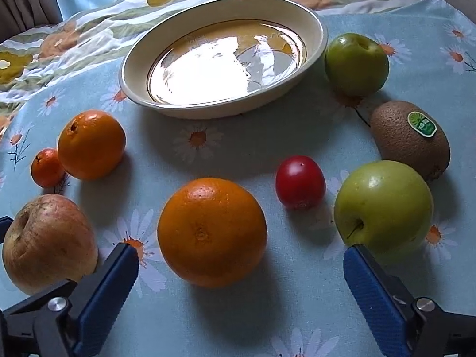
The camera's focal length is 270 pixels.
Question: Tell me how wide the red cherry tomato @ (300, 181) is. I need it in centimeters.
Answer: 2.9 centimeters

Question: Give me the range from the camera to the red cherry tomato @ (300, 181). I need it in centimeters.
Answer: 15.0 centimeters

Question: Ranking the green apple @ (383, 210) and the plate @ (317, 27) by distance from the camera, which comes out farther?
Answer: the plate

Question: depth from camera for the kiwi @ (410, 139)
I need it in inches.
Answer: 5.4 inches

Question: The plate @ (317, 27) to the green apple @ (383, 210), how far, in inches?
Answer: 7.4 inches

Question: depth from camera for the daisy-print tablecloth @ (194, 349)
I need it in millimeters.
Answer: 130 millimeters

